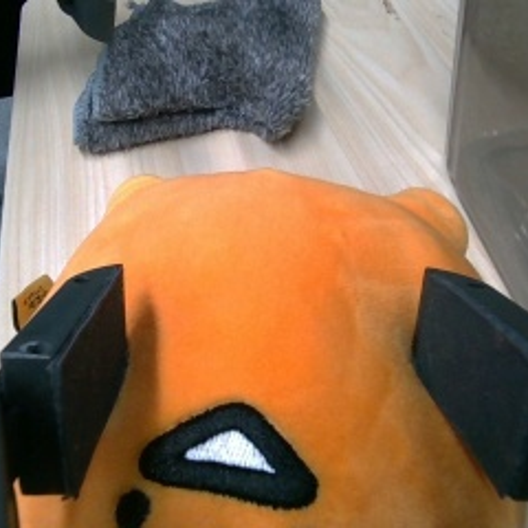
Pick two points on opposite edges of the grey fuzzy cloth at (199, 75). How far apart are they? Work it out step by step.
Actual span: about 12.0 cm
Edges: (93, 75), (311, 75)
Span in pixels = 311 - 93 = 218 px
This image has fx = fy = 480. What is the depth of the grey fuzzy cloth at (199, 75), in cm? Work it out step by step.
Distance from the camera = focal length * actual span / span in pixels = 480 * 12.0 / 218 = 26.4 cm
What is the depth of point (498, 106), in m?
0.153
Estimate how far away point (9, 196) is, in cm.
27.3
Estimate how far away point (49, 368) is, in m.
0.064
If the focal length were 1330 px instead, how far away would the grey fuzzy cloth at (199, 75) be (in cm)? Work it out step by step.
Distance from the camera = focal length * actual span / span in pixels = 1330 * 12.0 / 218 = 73.2 cm
